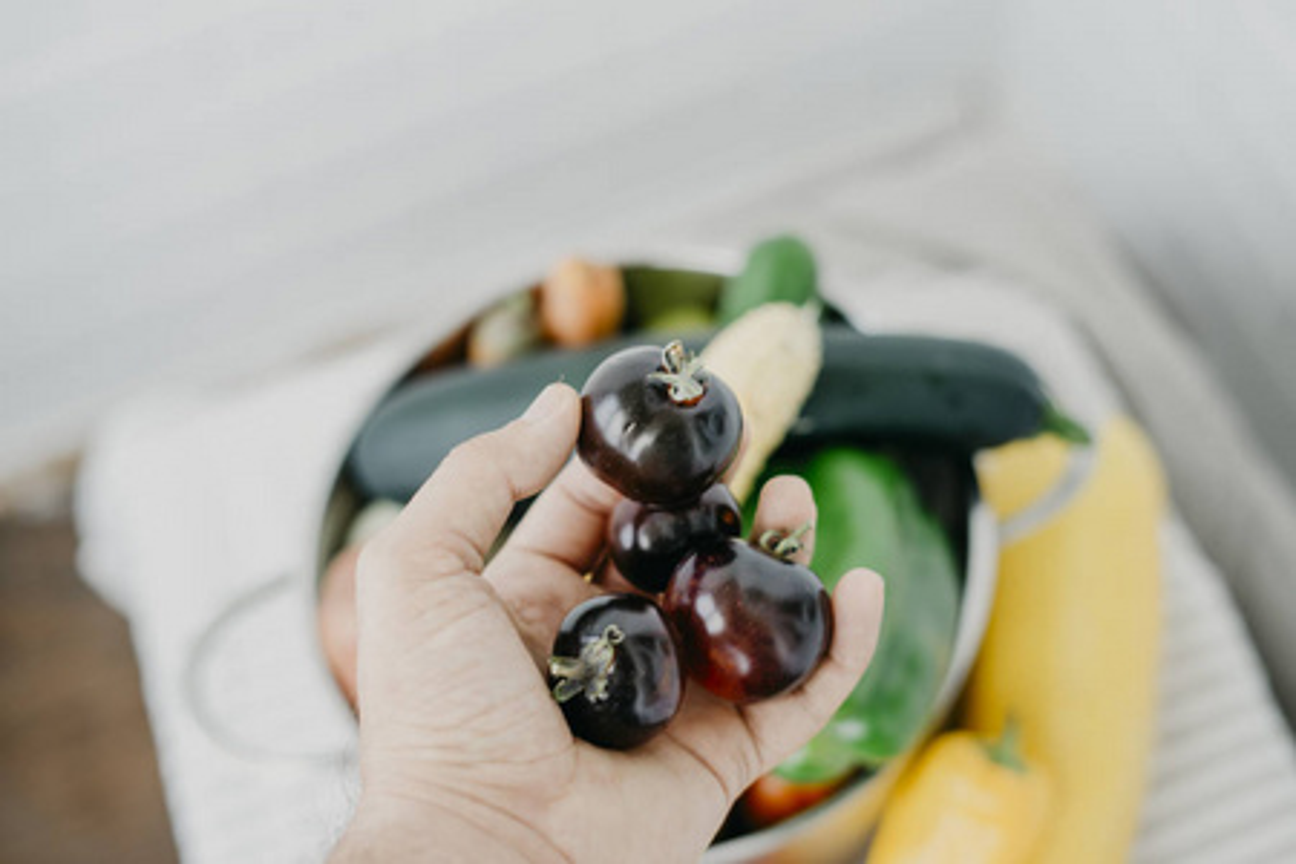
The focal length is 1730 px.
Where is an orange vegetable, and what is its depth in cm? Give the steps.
Location: (580, 303)
Endpoints: (542, 329), (620, 277)
Apparent size = sqrt((620 - 542)**2 + (329 - 277)**2) = 94 px
True size ~ 3.5 cm
Distance = focal length * true size / apparent size = 1730 * 3.5 / 94 = 64.4 cm
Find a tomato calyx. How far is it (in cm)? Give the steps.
Location: (588, 669)
Endpoints: (557, 701), (623, 632)
Apparent size = sqrt((623 - 557)**2 + (701 - 632)**2) = 95 px
True size ~ 2.4 cm
Distance = focal length * true size / apparent size = 1730 * 2.4 / 95 = 43.7 cm
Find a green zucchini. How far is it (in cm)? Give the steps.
Location: (833, 413)
Endpoints: (361, 430), (1041, 384)
Apparent size = sqrt((1041 - 361)**2 + (430 - 384)**2) = 682 px
True size ~ 23.5 cm
Distance = focal length * true size / apparent size = 1730 * 23.5 / 682 = 59.6 cm
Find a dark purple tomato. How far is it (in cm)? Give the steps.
Location: (747, 620)
Endpoints: (678, 568), (813, 669)
Apparent size = sqrt((813 - 678)**2 + (669 - 568)**2) = 169 px
True size ~ 4.3 cm
Distance = focal length * true size / apparent size = 1730 * 4.3 / 169 = 44.0 cm
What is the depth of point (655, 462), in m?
0.428
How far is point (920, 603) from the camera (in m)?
0.558
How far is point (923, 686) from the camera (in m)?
0.550
